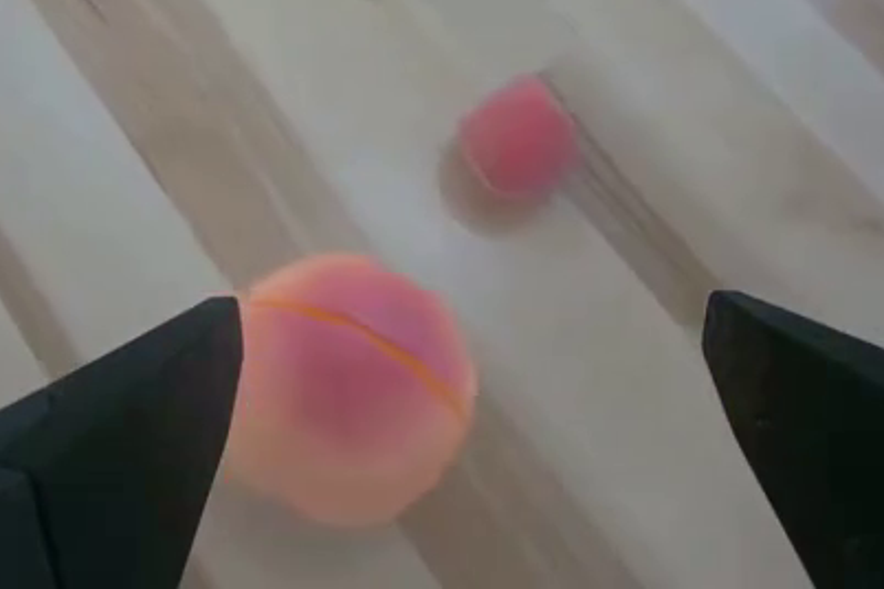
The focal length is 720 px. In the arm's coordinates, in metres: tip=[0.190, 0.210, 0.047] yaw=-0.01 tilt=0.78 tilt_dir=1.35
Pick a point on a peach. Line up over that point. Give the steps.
Peach: at (357, 383)
Going straight down, the gripper lands at: (437, 349)
Offset right in the picture: about -0.015 m
Offset up in the picture: about -0.006 m
Picture right, in the arm's axes = (cos(yaw), sin(yaw)) = (cos(-0.01), sin(-0.01)) = (1.000, -0.010)
Picture up, in the arm's axes = (-sin(yaw), cos(yaw)) = (0.010, 1.000)
Move = offset right * picture right + offset up * picture up = -0.015 * (1.000, -0.010) + (-0.006) * (0.010, 1.000) = (-0.015, -0.006) m
New position = tip + move = (0.190, 0.210) + (-0.015, -0.006) = (0.175, 0.204) m
Distance to move = sqrt((-0.015)^2 + (-0.006)^2) = 0.016 m
Lined up before moving (within 0.02 m)? 0.016 < 0.02, so yes
